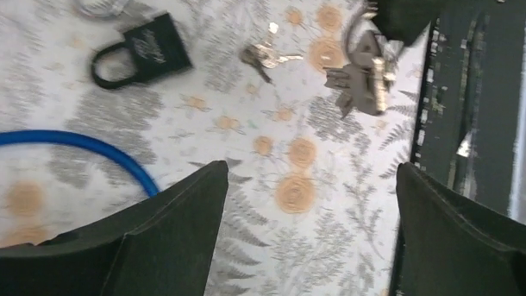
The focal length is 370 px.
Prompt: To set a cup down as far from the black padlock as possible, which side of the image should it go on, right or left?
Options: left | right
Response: right

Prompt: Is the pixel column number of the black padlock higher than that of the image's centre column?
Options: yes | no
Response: no

